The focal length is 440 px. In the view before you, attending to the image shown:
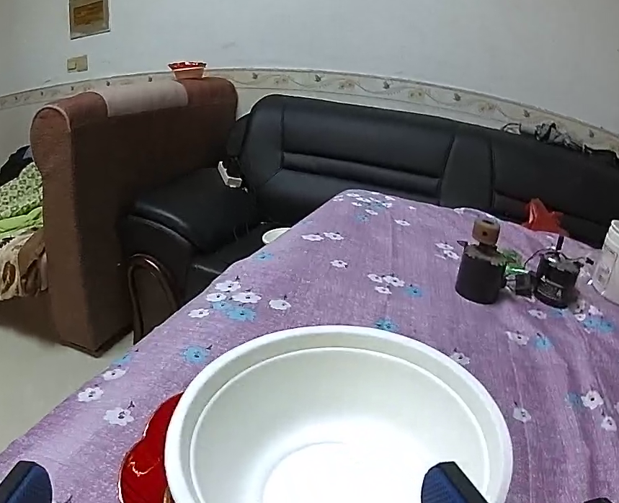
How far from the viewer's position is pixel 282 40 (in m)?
1.81

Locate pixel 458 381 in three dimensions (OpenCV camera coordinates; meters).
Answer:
(0.077, 0.062, 0.207)

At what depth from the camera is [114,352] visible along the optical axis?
4.836ft

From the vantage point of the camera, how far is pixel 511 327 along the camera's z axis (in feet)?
1.50

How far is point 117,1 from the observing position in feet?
6.31

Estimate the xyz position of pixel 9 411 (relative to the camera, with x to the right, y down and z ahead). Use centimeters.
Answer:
(-97.8, 49.3, 113.2)

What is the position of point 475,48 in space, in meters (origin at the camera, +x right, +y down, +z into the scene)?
(0.690, -0.837, 1.575)

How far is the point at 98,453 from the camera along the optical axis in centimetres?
24.0

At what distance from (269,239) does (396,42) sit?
1.01m

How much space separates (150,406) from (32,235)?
4.772ft

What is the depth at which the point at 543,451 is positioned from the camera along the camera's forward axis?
0.29 metres

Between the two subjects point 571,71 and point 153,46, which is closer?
point 571,71

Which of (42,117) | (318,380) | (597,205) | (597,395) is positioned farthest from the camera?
(597,205)

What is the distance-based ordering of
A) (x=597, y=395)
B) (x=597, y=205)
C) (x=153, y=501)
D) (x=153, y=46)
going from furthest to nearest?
1. (x=153, y=46)
2. (x=597, y=205)
3. (x=597, y=395)
4. (x=153, y=501)

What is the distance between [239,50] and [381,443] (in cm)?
198.1

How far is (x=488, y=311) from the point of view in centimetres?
48.7

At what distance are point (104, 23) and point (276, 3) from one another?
0.97 meters

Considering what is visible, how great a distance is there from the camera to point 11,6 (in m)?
2.09

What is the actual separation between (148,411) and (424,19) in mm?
1801

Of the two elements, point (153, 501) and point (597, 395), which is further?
point (597, 395)

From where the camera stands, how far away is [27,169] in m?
2.02

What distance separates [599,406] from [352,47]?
171.3cm

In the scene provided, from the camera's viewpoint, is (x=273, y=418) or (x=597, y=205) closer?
(x=273, y=418)
